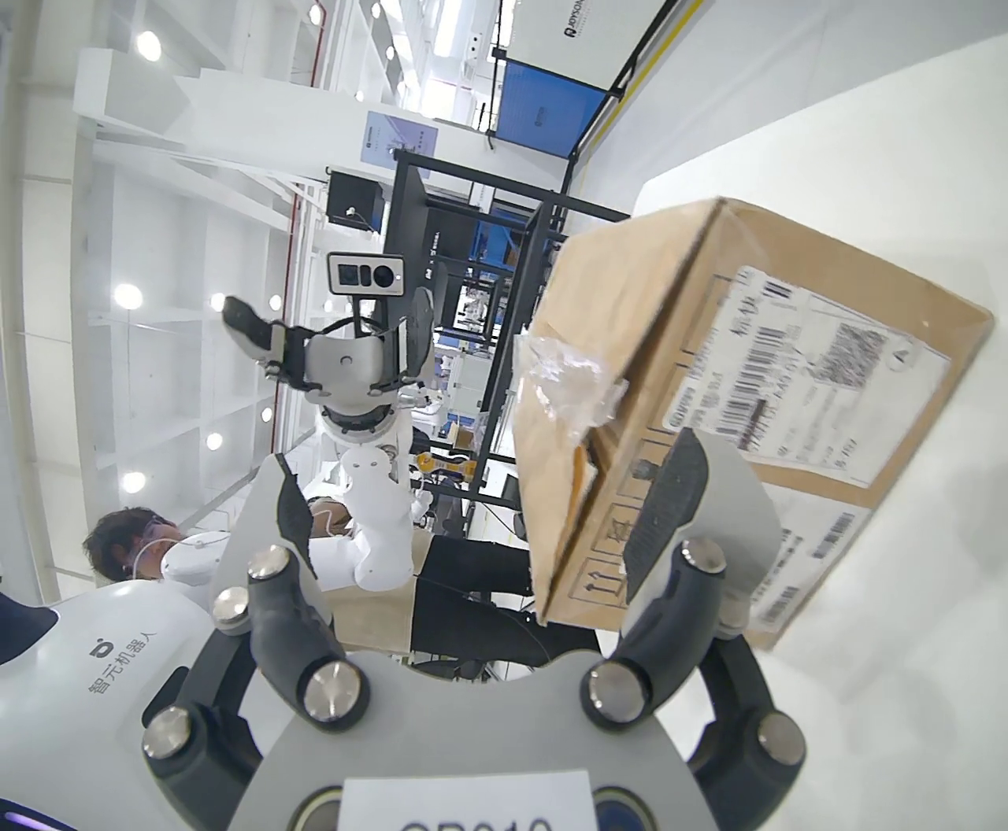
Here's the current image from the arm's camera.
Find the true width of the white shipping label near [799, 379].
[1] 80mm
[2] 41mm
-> [1]
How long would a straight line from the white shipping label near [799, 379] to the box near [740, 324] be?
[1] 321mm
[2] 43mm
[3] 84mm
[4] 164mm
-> [2]
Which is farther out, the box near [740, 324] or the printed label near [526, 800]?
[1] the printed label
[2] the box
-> [2]
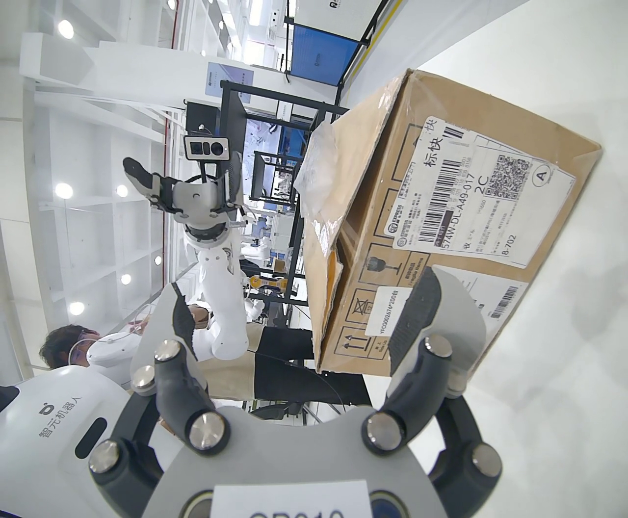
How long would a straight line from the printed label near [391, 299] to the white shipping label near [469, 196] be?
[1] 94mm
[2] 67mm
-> [1]
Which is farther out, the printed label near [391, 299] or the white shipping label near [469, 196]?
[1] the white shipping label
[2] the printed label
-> [2]
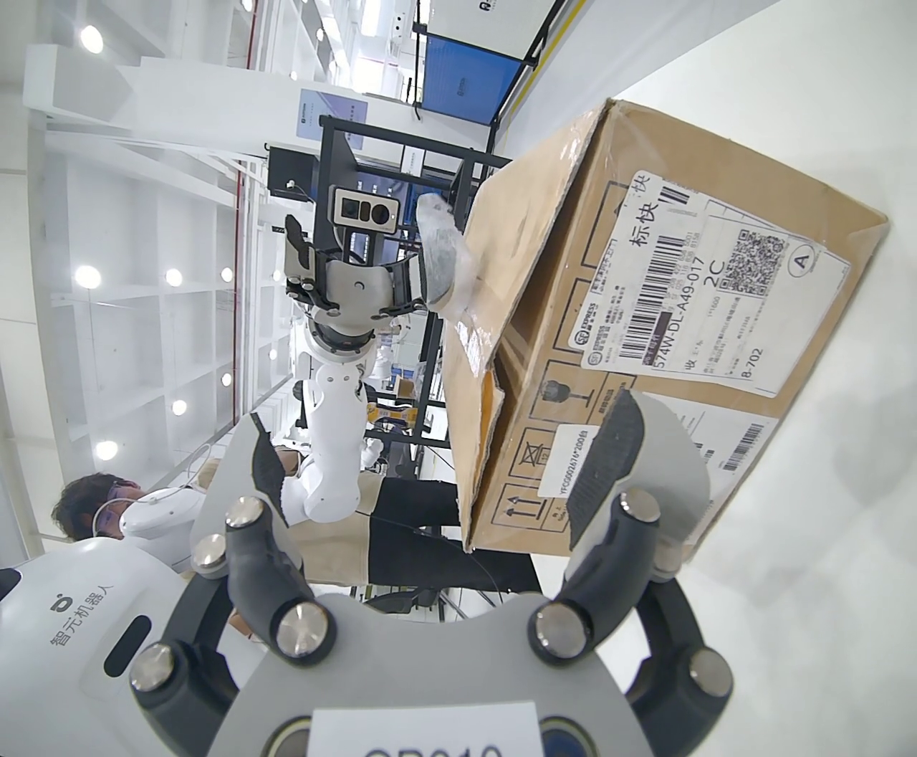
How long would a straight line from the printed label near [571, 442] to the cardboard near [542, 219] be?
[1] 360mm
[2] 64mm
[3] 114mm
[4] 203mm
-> [3]
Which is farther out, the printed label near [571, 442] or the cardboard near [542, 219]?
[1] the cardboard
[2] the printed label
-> [2]
